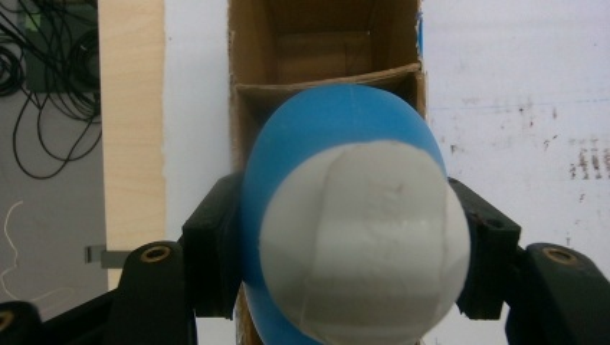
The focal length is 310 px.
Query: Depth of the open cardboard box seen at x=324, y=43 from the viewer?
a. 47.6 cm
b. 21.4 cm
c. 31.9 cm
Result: c. 31.9 cm
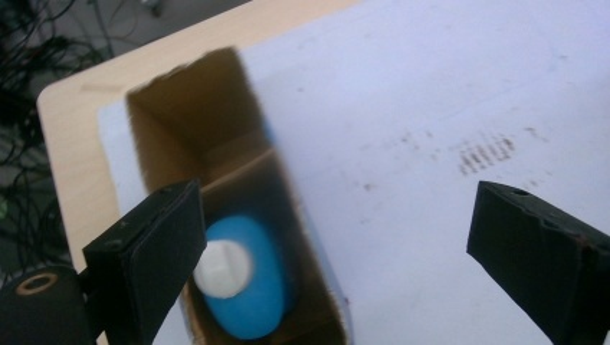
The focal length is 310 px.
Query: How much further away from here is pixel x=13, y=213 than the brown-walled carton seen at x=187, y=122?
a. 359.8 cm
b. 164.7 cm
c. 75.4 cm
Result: c. 75.4 cm
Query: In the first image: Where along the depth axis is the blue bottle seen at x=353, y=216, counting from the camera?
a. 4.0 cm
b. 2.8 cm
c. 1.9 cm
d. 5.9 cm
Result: d. 5.9 cm
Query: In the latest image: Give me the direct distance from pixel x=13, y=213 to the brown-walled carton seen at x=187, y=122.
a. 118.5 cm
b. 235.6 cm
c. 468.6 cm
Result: a. 118.5 cm
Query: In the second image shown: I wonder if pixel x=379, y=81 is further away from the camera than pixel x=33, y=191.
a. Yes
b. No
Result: b. No
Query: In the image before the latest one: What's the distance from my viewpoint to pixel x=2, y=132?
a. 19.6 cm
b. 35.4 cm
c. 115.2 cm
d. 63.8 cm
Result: c. 115.2 cm
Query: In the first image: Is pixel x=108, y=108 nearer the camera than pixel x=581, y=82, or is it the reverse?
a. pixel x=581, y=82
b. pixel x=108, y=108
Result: a. pixel x=581, y=82
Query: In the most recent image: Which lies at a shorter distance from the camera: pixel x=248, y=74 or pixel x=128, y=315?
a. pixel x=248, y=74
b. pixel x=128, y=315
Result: b. pixel x=128, y=315
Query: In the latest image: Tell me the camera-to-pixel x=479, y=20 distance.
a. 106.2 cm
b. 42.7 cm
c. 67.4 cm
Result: b. 42.7 cm
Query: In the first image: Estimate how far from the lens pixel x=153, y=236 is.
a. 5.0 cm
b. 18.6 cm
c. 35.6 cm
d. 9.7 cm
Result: c. 35.6 cm
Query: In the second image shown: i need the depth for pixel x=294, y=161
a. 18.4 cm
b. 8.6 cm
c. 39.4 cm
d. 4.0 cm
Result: c. 39.4 cm
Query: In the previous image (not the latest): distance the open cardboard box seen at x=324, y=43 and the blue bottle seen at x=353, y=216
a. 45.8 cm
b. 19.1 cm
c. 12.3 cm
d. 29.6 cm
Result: d. 29.6 cm
